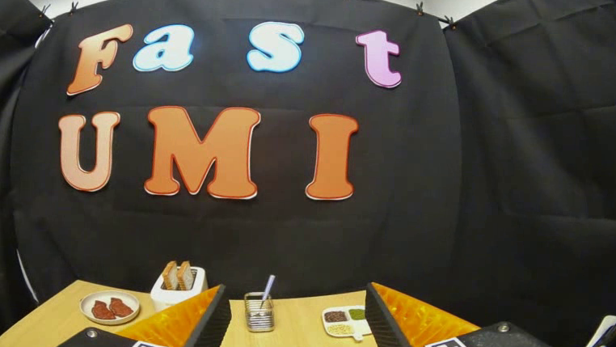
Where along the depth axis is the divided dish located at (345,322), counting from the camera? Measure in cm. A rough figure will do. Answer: Around 60 cm.
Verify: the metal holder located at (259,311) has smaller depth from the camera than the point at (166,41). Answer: Yes.
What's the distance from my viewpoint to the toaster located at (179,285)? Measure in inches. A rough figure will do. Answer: Around 21 in.
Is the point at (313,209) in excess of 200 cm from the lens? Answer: No.
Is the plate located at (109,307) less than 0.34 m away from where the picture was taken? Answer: No.
